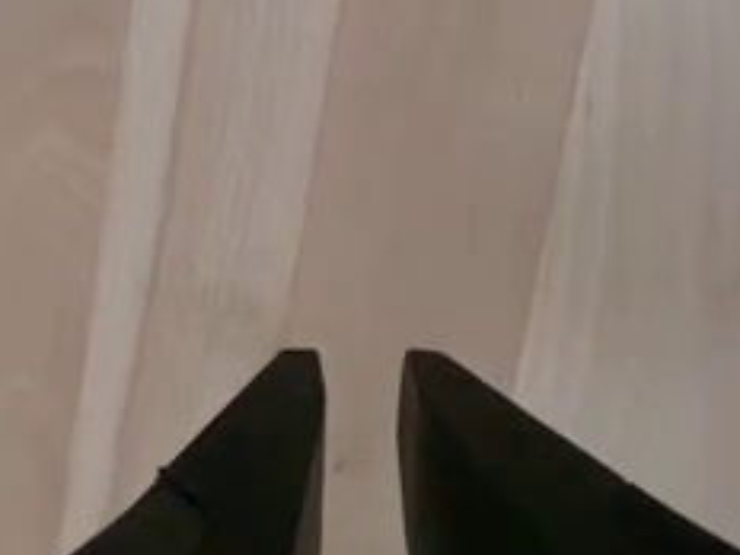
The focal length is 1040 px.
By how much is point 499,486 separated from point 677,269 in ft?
0.418

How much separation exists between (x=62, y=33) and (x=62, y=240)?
0.154 ft

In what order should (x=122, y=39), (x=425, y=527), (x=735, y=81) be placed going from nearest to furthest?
(x=425, y=527) < (x=735, y=81) < (x=122, y=39)

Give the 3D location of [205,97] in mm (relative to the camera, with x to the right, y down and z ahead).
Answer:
(-35, -38, 216)

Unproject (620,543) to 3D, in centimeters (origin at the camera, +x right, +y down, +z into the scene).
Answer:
(1.6, 1.7, 6.9)

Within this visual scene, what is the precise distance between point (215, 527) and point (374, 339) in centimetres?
14.5

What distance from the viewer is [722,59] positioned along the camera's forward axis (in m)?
0.187

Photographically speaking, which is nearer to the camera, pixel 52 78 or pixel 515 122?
pixel 515 122

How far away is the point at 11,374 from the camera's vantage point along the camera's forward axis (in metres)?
0.240

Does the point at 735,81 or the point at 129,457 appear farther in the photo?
the point at 129,457

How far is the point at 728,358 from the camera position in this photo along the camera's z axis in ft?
0.637

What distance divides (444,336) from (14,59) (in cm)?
11.6

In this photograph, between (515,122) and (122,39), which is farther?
(122,39)

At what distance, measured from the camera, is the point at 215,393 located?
0.225 metres

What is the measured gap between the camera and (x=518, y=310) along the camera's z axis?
0.204m

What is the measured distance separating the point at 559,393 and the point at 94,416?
10.4 cm

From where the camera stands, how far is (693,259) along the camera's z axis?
0.635 ft

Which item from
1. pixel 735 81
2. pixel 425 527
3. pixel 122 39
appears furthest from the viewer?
pixel 122 39

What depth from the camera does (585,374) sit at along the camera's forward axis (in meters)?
0.202

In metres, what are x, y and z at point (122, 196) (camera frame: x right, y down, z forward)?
(-0.055, -0.018, 0.225)

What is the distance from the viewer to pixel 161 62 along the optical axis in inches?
8.58

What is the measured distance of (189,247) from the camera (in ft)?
0.727

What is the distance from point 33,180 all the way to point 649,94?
134 mm
